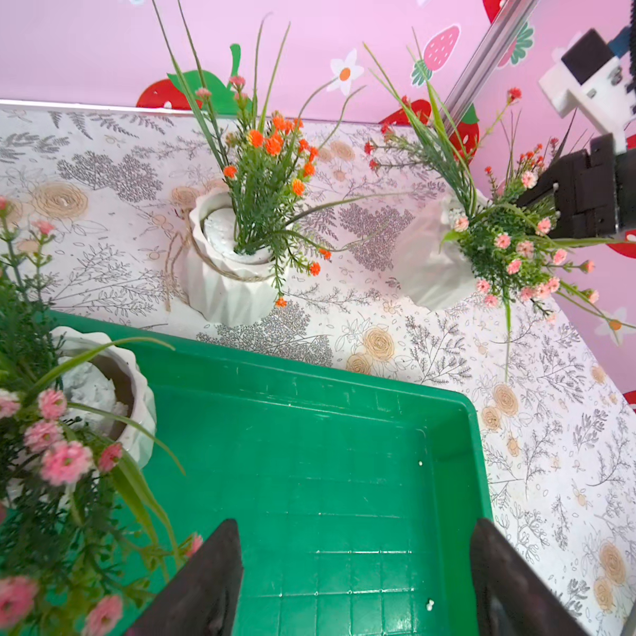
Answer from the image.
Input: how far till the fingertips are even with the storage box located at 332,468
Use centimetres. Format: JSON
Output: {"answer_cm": 16.2}
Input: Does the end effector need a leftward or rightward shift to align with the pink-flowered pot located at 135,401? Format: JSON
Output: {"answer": "left"}
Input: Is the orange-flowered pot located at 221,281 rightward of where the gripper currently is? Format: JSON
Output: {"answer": false}
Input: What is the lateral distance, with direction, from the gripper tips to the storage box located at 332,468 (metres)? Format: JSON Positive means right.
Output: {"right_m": -0.024}
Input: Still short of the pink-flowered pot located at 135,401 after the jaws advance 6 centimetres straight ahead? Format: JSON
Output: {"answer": true}
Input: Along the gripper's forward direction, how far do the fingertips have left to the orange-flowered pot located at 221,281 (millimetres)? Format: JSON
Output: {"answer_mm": 205}
